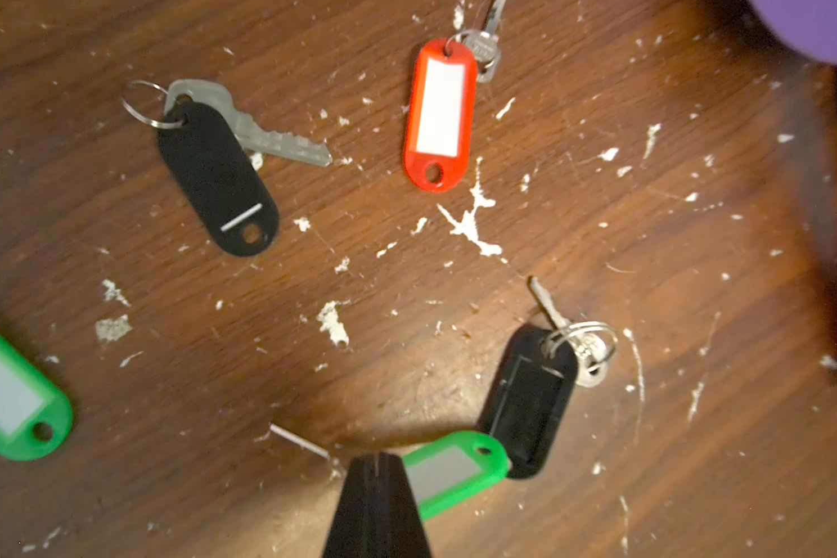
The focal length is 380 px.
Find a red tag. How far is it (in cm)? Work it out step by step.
Position in the image: (443, 88)
Endpoints: (409, 112), (471, 119)
Apparent size = sqrt((471 - 409)^2 + (119 - 112)^2) = 62 px
Actual size: about 2.2 cm
Depth = focal length * actual size / apparent size = 380 * 2.2 / 62 = 13.5 cm
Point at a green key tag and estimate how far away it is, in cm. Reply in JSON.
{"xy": [454, 467], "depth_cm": 11.7}
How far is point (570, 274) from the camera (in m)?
0.141
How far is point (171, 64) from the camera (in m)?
0.121
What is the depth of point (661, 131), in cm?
14.8
